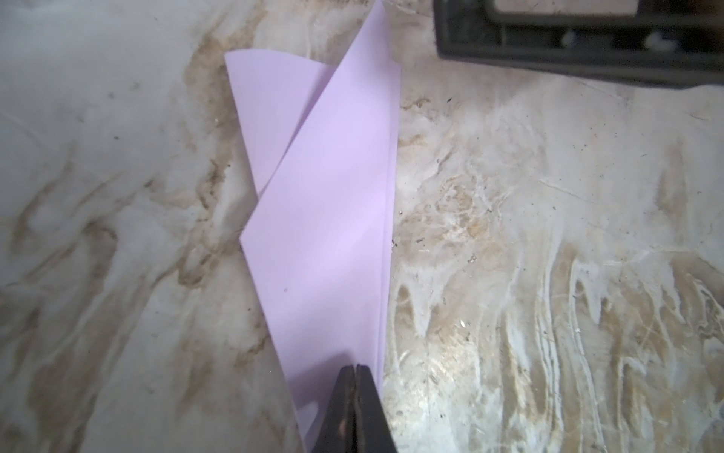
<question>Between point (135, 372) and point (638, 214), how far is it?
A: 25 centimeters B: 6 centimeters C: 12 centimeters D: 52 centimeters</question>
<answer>A</answer>
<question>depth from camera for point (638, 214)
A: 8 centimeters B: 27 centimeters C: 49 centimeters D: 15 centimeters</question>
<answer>D</answer>
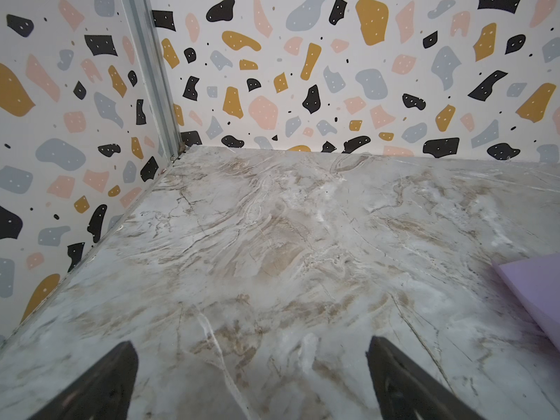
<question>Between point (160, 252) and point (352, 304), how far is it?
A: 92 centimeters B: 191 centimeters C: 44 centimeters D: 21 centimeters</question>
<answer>D</answer>
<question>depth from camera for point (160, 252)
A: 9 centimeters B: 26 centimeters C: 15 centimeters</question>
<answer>B</answer>
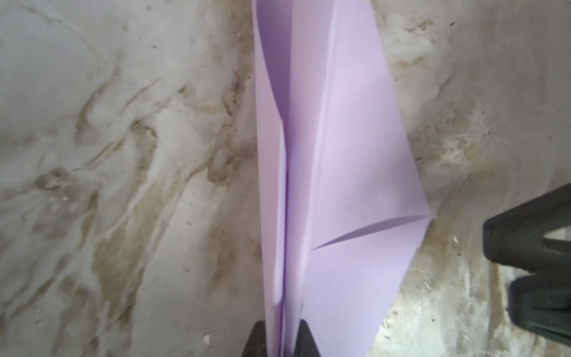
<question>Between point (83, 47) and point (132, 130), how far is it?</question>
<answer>4 centimeters</answer>
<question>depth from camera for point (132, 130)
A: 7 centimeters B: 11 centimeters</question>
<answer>B</answer>
